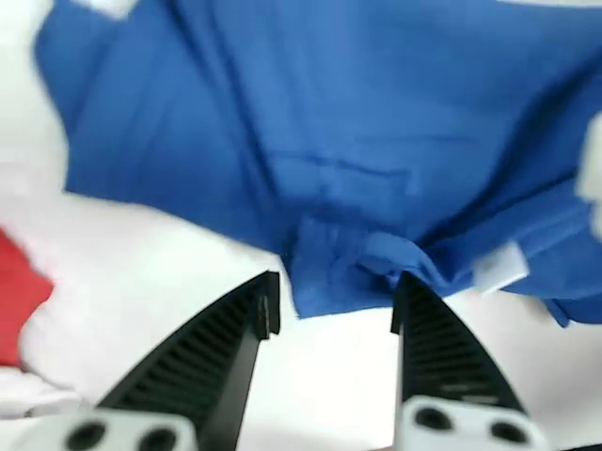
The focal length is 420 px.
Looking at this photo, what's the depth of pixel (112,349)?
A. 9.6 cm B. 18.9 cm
B. 18.9 cm
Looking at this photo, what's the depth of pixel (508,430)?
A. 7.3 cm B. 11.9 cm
A. 7.3 cm
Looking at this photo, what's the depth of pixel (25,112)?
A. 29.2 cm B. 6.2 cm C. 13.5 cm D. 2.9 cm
C. 13.5 cm
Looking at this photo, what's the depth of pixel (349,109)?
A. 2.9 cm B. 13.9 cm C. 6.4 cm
B. 13.9 cm
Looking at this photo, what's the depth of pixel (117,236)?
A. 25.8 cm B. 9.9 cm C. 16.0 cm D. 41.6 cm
C. 16.0 cm
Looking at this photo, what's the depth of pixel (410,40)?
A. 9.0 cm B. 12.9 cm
B. 12.9 cm
